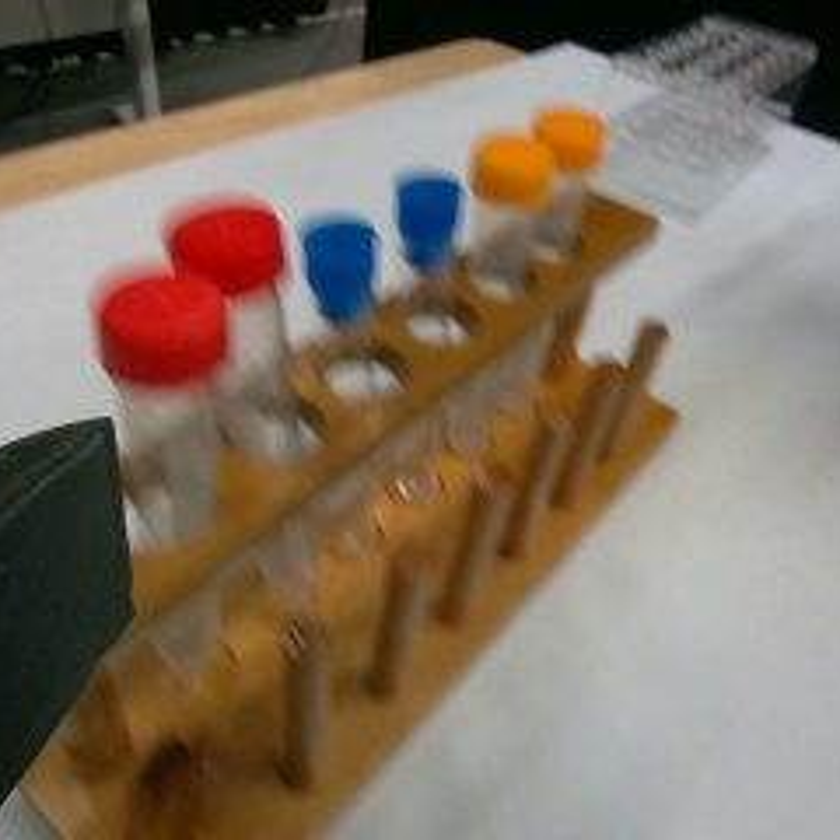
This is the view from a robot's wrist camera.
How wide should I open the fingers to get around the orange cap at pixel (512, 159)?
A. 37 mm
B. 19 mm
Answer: B
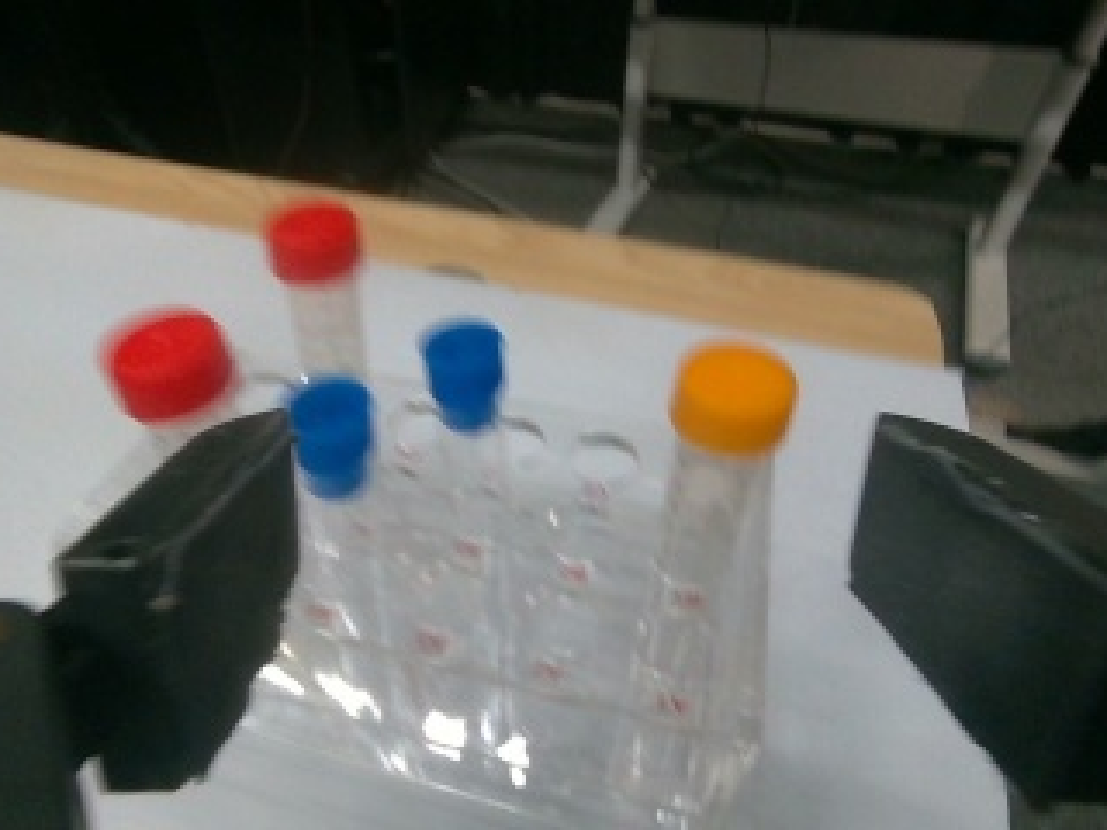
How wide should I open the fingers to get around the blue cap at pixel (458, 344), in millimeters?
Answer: 15 mm
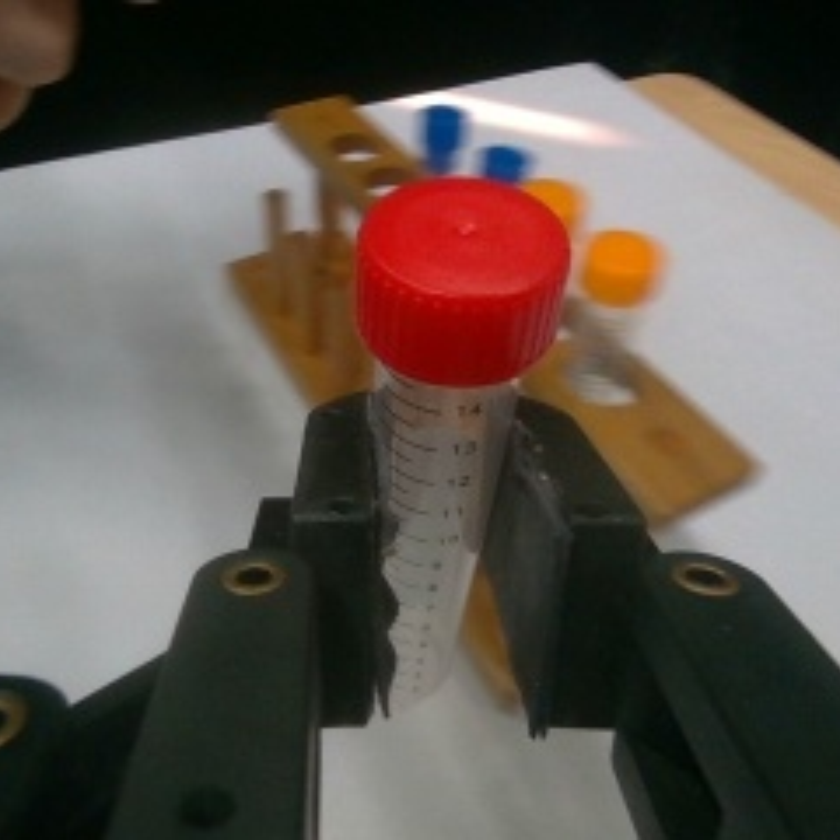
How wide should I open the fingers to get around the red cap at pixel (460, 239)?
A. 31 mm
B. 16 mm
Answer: B
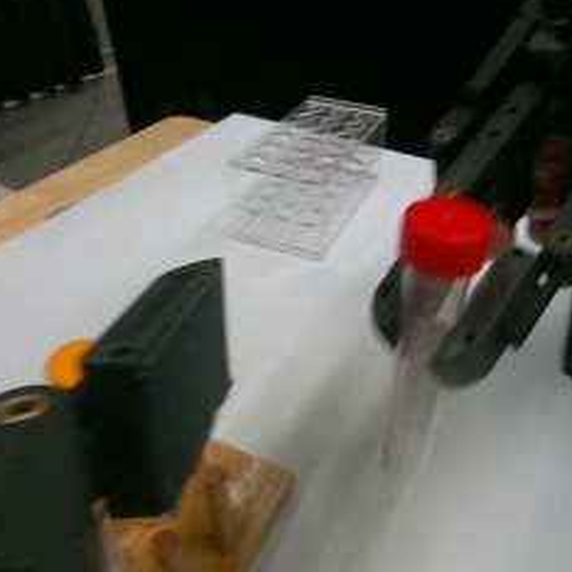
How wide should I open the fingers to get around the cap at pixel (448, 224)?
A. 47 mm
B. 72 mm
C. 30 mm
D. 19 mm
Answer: D
